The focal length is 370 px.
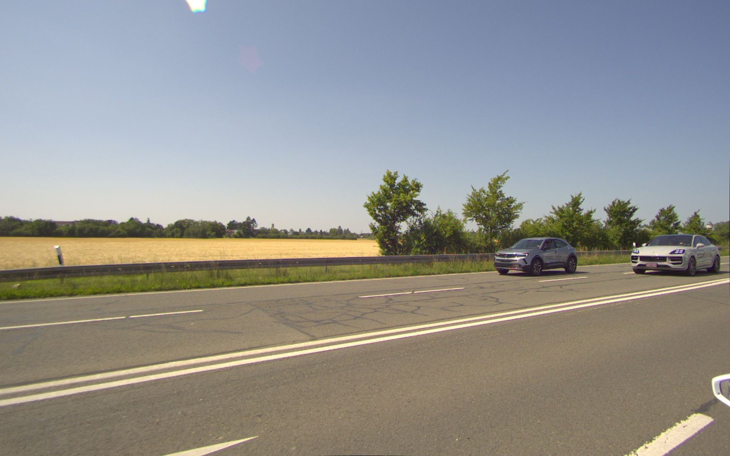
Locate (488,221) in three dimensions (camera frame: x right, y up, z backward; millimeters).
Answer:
(8953, 656, -27672)

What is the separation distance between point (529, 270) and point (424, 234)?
21.8 ft

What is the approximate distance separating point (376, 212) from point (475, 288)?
12.4m

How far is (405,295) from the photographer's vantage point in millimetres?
8943

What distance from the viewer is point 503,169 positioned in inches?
1076

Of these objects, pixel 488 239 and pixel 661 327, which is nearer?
pixel 661 327

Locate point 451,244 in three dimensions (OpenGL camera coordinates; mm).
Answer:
(4902, -776, -21959)

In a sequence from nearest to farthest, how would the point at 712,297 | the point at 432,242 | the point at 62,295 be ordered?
1. the point at 712,297
2. the point at 62,295
3. the point at 432,242

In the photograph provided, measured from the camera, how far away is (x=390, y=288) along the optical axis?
33.4 feet

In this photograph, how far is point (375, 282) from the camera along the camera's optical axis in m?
11.6

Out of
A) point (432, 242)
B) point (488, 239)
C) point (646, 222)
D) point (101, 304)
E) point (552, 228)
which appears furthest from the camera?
point (646, 222)

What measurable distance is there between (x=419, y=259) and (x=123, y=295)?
11.0 metres

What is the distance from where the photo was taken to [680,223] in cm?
5029

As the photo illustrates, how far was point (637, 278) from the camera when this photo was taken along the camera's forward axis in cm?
1249

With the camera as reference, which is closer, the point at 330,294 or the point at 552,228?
the point at 330,294

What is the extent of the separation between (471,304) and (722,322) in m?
4.11

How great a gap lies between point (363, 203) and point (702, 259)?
16.2 meters

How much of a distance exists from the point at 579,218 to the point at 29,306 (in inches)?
1393

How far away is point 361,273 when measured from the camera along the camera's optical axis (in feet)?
46.9

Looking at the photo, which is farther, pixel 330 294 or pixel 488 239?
pixel 488 239

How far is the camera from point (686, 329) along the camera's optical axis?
19.0 ft

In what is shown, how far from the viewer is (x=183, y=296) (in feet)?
29.8

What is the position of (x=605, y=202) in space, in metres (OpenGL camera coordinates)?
(25.26, 2.88, -39.72)
